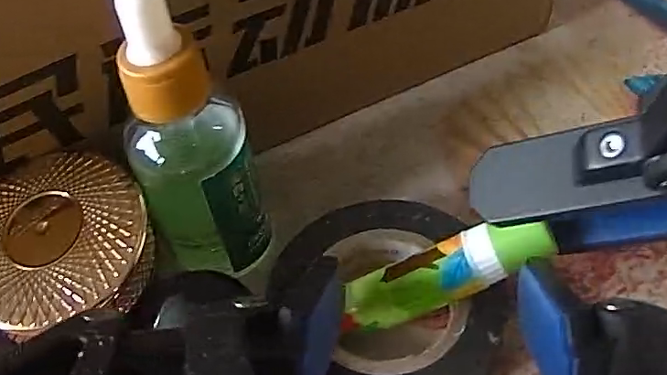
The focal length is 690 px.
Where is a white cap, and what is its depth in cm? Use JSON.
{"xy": [143, 11], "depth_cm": 14.2}
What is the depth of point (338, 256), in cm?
19.9
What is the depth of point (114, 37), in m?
0.17
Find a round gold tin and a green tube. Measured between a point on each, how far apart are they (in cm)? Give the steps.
Round gold tin: at (57, 241), depth ≈ 15.9 cm
Green tube: at (468, 262), depth ≈ 16.9 cm
Difference across the image ≈ 10.8 cm
Depth difference = 16.9 - 15.9 = 1.0 cm
Distance = sqrt(difference across the image^2 + depth difference^2) = sqrt(10.8^2 + 1.0^2) = 10.8 cm
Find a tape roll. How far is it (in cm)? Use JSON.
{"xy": [413, 374], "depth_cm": 17.2}
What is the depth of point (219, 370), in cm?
7.7
